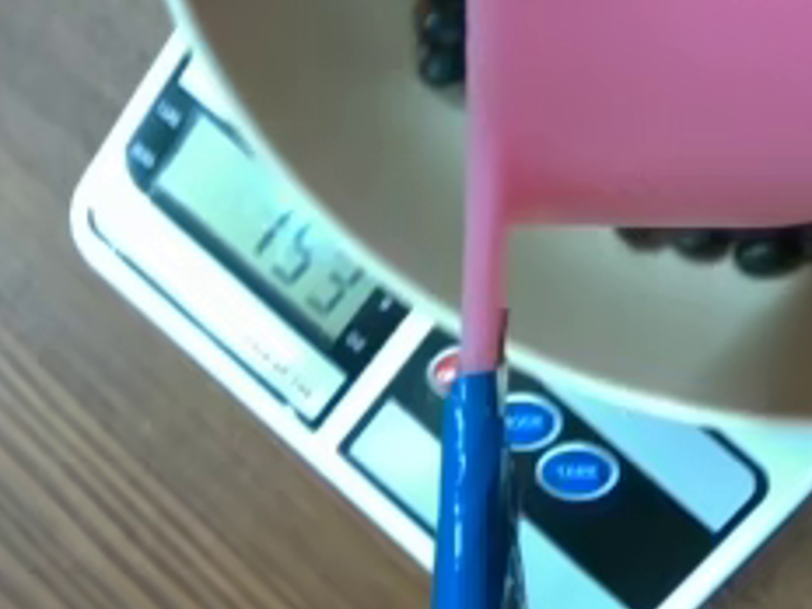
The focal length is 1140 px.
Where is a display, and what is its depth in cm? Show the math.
Position in the image: (211, 183)
Edges: (179, 152), (360, 307)
Apparent size = sqrt((360 - 179)**2 + (307 - 152)**2) = 238 px
True size ~ 4.9 cm
Distance = focal length * true size / apparent size = 1140 * 4.9 / 238 = 23.5 cm
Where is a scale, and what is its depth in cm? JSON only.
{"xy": [652, 498], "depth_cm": 21.4}
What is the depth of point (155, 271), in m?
0.236
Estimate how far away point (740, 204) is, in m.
0.093
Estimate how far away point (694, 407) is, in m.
0.129
